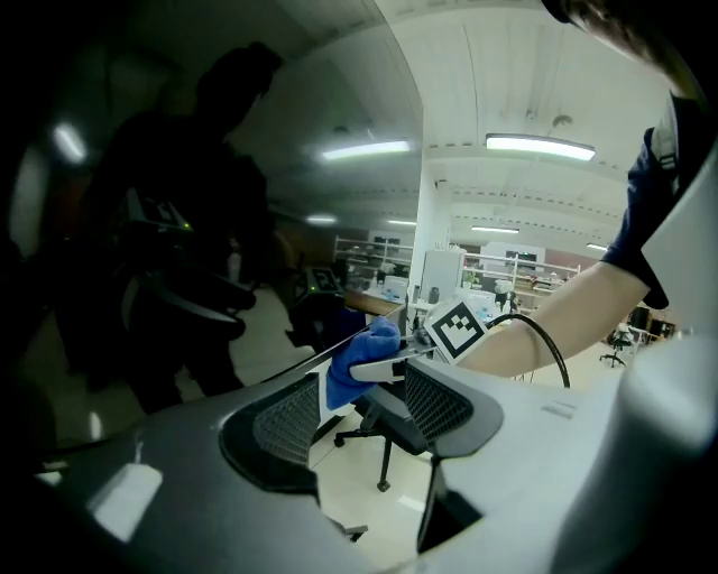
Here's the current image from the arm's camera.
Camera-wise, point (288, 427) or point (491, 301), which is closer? point (288, 427)
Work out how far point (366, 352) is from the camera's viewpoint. 22.9 centimeters
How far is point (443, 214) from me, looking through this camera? 280.4 centimeters
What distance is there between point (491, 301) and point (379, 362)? 191.6 centimeters
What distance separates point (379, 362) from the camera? 21.3 centimeters
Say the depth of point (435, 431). 5.8 centimeters
